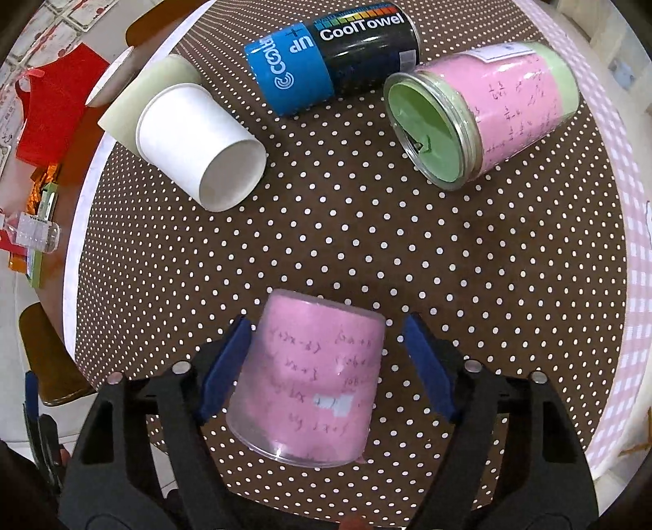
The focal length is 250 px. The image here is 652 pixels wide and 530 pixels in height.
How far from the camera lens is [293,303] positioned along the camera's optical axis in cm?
9.3

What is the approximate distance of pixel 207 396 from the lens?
6.4 cm

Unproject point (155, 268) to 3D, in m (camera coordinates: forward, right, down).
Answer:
(0.176, -0.145, 0.013)

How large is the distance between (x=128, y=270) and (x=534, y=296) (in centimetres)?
32.2

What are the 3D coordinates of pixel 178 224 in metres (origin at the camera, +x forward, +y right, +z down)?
(0.176, -0.119, -0.023)

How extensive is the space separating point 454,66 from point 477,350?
14.7cm

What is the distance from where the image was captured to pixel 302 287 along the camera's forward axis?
145mm

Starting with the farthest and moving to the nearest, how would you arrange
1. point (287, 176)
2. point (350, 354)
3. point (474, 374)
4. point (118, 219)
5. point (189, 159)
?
point (118, 219), point (287, 176), point (189, 159), point (350, 354), point (474, 374)

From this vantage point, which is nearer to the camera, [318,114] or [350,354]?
[350,354]

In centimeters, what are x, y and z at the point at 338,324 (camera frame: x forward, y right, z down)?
(8.8, 0.4, 2.6)

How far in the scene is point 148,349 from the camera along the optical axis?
0.163 m

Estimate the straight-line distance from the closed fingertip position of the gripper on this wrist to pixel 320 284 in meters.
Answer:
0.023

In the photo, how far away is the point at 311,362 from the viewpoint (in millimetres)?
85

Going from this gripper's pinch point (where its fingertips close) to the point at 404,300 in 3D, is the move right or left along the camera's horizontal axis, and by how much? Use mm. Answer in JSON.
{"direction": "right", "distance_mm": 41}

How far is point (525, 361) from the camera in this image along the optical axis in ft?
0.343

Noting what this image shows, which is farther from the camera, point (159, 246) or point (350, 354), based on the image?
point (159, 246)

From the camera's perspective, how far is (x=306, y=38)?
4.25 inches

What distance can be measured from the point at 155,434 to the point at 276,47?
0.322m

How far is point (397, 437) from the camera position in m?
0.115

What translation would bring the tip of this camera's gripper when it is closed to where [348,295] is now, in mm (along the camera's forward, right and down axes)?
(9, 11, -13)

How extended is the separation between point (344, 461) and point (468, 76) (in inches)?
6.77

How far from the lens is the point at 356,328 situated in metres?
0.090

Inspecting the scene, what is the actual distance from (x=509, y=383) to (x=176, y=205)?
239 millimetres

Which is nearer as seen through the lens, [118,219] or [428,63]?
[428,63]

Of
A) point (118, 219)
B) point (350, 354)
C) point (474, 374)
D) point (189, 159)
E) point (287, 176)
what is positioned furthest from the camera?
point (118, 219)

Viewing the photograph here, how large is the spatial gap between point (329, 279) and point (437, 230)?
0.068 metres

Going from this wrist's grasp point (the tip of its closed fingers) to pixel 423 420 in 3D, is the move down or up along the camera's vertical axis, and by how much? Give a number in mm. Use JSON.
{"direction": "down", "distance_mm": 60}
